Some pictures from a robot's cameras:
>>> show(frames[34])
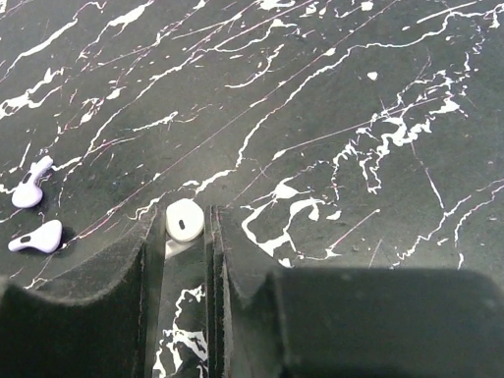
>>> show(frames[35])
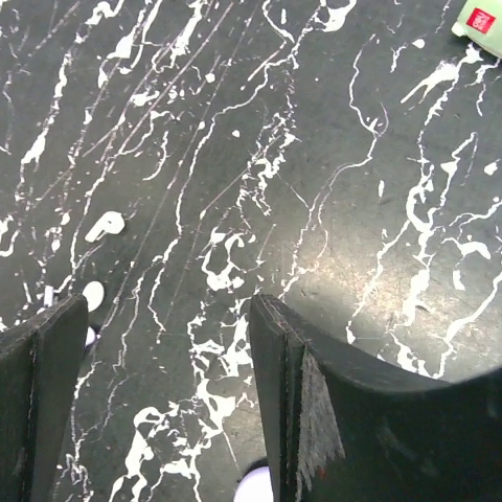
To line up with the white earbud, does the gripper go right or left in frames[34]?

Left

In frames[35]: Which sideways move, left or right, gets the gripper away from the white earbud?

Right

